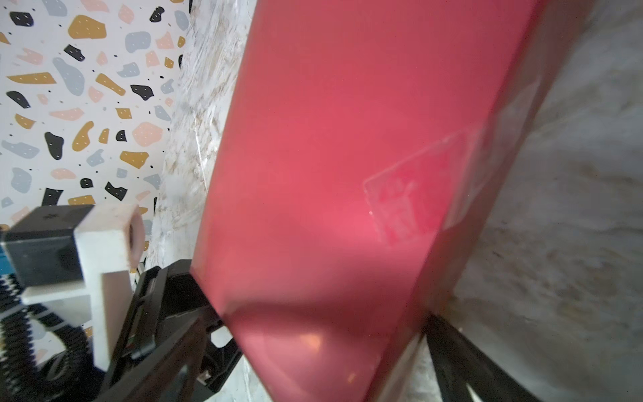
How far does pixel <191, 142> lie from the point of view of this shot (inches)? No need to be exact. Close to 16in.
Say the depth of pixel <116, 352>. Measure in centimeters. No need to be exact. Close to 13cm.
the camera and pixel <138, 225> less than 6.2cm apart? No.
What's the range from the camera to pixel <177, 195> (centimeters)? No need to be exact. Estimated at 43cm.
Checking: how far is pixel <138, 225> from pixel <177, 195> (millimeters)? That's roughly 339mm.
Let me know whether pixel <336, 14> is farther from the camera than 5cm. Yes.
